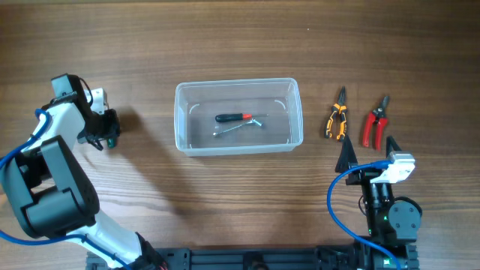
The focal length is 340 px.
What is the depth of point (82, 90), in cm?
76.3
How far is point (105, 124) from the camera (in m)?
0.822
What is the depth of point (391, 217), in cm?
58.7
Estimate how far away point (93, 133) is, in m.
0.783
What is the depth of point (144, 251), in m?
0.695
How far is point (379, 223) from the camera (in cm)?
63.1
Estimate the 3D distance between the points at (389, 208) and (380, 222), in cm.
4.5
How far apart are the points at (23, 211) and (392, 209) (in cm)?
57.3
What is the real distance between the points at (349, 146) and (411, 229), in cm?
19.8
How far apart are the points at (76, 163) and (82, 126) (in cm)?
17.1
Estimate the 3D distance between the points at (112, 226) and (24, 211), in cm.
16.7
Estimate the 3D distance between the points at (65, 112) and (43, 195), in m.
0.185
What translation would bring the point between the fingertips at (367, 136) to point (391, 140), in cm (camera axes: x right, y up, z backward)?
4.9, -0.8, 0.7
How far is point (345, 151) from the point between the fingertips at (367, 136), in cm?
6.2
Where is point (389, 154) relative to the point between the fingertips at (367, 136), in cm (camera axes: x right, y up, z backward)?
5.0, -3.8, -0.6
